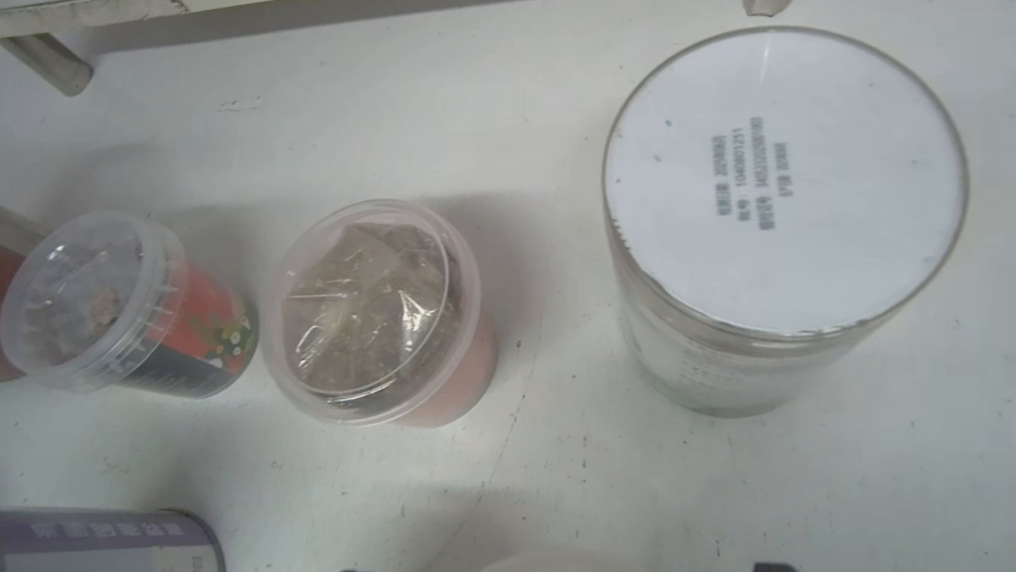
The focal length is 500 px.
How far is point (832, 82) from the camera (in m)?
0.129
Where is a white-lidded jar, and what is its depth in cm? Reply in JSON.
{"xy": [789, 165], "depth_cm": 12.4}
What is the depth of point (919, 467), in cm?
18.4
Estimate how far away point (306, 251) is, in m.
0.189
